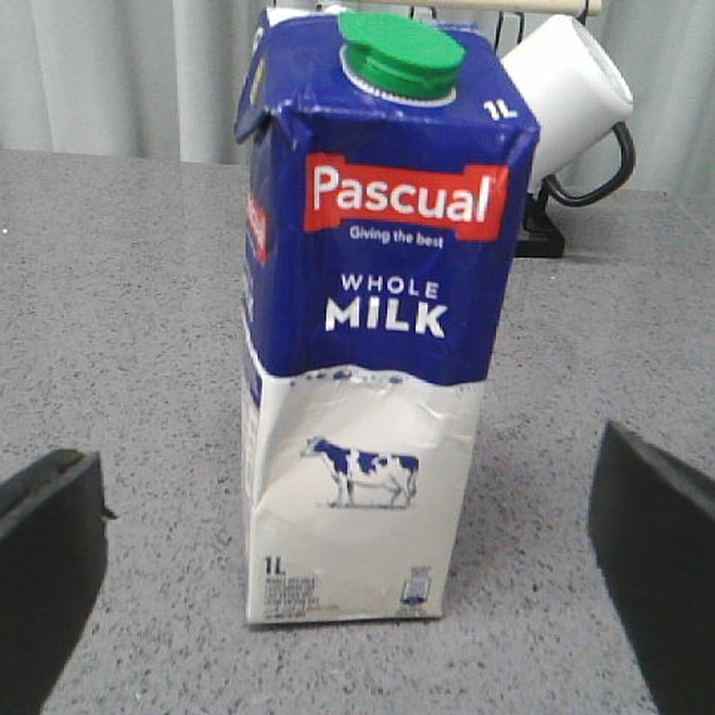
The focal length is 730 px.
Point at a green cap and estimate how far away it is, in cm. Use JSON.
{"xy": [411, 60], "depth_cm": 18.2}
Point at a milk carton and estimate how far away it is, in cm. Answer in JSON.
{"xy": [388, 125], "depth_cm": 18.2}
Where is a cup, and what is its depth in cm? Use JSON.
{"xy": [574, 88], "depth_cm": 46.1}
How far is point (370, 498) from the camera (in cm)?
23.9
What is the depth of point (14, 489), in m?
0.085
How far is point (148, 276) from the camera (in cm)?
49.3
